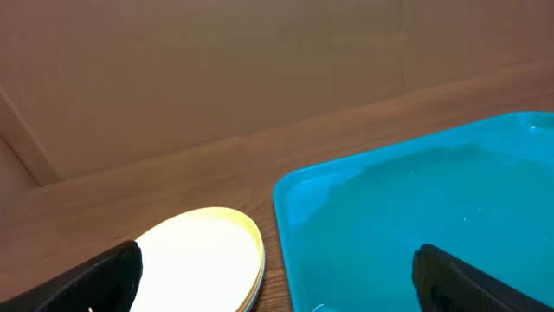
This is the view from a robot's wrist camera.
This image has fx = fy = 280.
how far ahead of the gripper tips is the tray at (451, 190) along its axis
Along the gripper's pointing direction, the tray at (451, 190) lies ahead of the fingertips by 0.206 m.
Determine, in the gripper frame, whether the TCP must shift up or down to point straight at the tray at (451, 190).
In the end effector's frame, pointing straight at the tray at (451, 190) requires the gripper to move down.
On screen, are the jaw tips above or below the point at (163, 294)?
The jaw tips appear above the point at (163, 294) in the picture.
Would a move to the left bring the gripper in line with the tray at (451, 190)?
No
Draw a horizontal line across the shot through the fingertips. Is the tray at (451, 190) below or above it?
The tray at (451, 190) appears above the fingertips in the shot.
